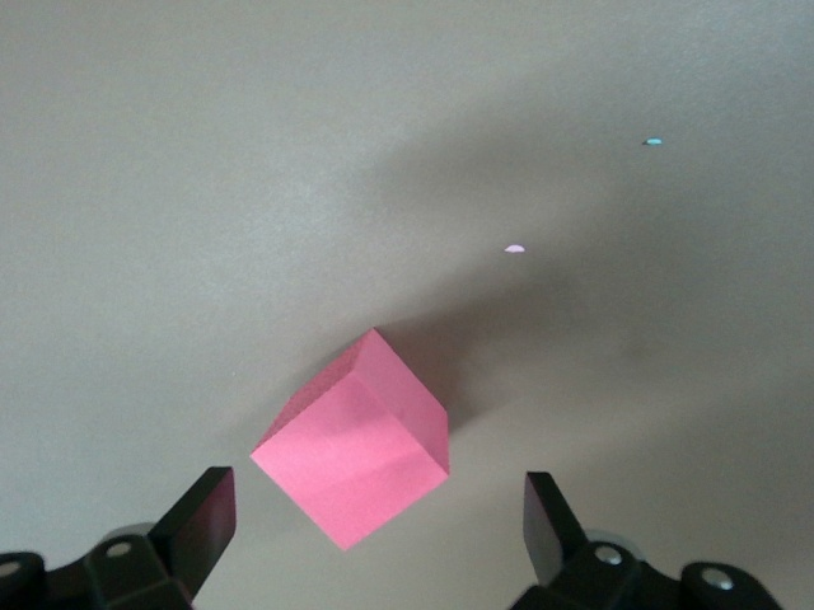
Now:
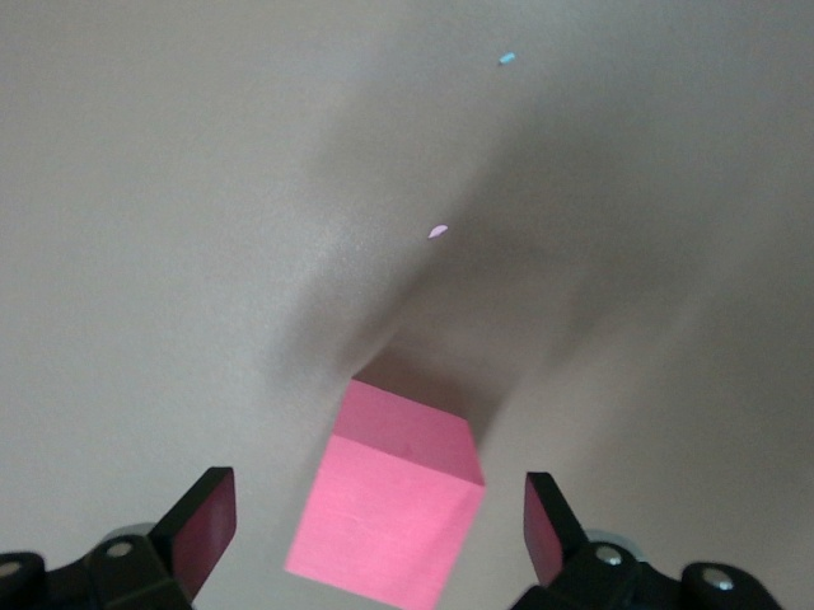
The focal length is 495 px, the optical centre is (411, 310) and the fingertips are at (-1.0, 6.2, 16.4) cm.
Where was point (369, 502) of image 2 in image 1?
[351, 439]
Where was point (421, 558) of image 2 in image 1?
[365, 503]
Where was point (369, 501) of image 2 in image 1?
[351, 438]
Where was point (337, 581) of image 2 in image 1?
[287, 486]
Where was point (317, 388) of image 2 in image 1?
[339, 319]
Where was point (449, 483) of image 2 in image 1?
[422, 457]
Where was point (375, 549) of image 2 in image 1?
[333, 478]
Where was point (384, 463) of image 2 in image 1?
[381, 415]
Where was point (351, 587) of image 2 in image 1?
[296, 498]
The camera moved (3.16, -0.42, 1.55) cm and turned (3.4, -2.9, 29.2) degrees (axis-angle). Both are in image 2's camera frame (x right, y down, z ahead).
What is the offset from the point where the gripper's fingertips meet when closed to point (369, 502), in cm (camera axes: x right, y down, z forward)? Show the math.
In image 1: (351, 439)
Lens distortion: small
Without the rotation = (351, 439) rotated by (-3.4, 2.9, -29.2) degrees = (453, 476)
Disparity in x = 453 − 369 = 84 px
Pixels from centre = 453 − 411 = 42 px
Depth = (focal length × move right − pixels from centre × move ahead) ÷ disparity = (495 × 3.16 − 42 × 1.55) ÷ 84 = (1564.2 − 65.1) ÷ 84 = 1499.1 ÷ 84 = 17.8 cm
Right of the camera = (x − centre x) × depth ÷ focal length = (369 − 411) × 17.8 ÷ 495 = -1.5 cm
Down from the camera = (y − centre y) × depth ÷ focal length = (502 − 310) × 17.8 ÷ 495 = 6.9 cm
Offset = (right, down, depth) − fingertips = (-1.5, 6.9, 17.8) − (-1.0, 6.2, 16.4) = (-0.5, 0.7, 1.4) cm
Between the fingers? maybe
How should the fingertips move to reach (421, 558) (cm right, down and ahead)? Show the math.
In image 1: (365, 503)
Lens distortion: small
Without the rotation = (365, 503) rotated by (-3.4, 2.9, -29.2) degrees = (498, 528)
Disparity in x = 498 − 421 = 77 px
Pixels from centre = 498 − 411 = 87 px
Depth = (focal length × move right − pixels from centre × move ahead) ÷ disparity = (495 × 3.16 − 87 × 1.55) ÷ 77 = (1564.2 − 134.85) ÷ 77 = 1429.35 ÷ 77 = 18.6 cm
Right of the camera = (x − centre x) × depth ÷ focal length = (421 − 411) × 18.6 ÷ 495 = 0.4 cm
Down from the camera = (y − centre y) × depth ÷ focal length = (558 − 310) × 18.6 ÷ 495 = 9.3 cm
Offset = (right, down, depth) − fingertips = (0.4, 9.3, 18.6) − (-1.0, 6.2, 16.4) = (1.4, 3.1, 2.2) cm
Between the fingers? no
